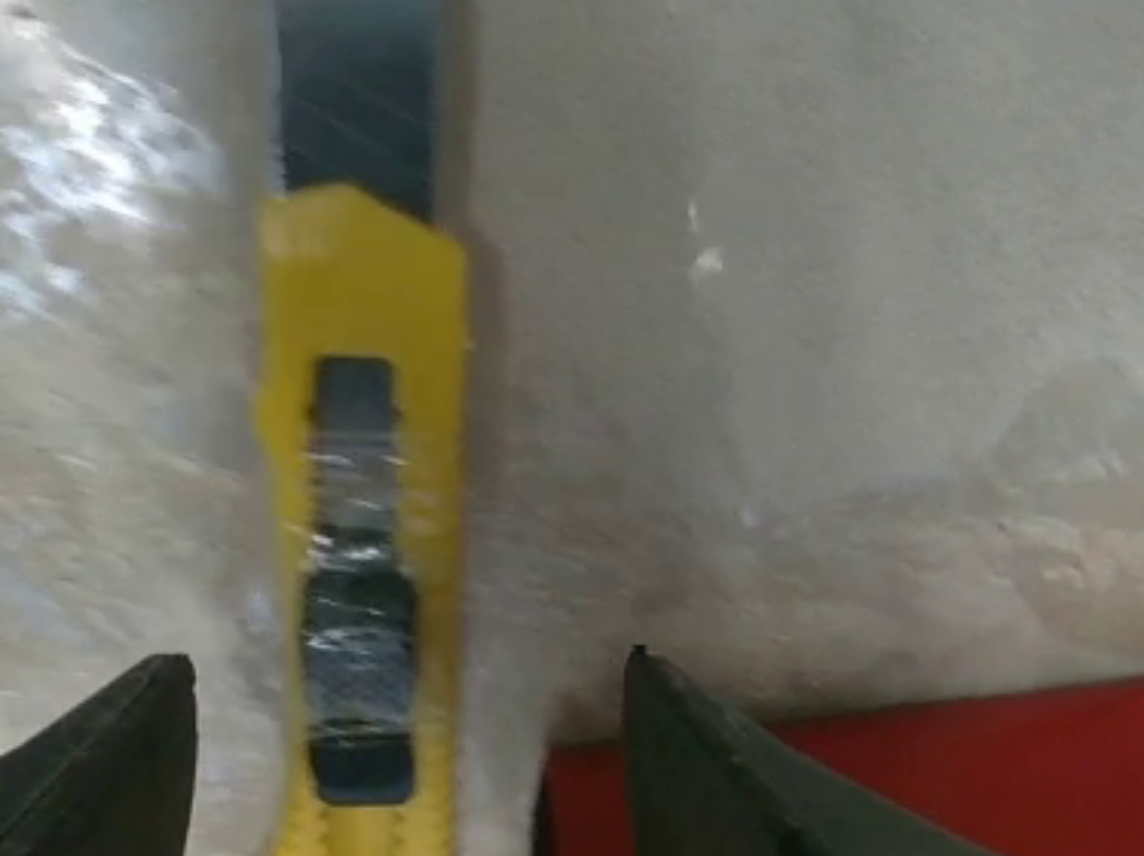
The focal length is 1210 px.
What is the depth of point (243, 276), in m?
0.14
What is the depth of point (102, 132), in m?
0.13
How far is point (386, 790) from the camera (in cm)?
16.2
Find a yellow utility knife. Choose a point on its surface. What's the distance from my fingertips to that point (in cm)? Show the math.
Where the fingertips would meet: at (404, 680), depth ≈ 14.9 cm
Yellow utility knife: at (362, 395), depth ≈ 13.6 cm
Forward = object depth - fingertip depth = 13.6 - 14.9 = -1.3 cm
Right of the fingertips ≈ -0.5 cm
Down from the fingertips ≈ -3.4 cm
Distance = √(forward² + right² + down²) = √((-1.3)² + (-0.5)² + (-3.4)²) = 3.7 cm
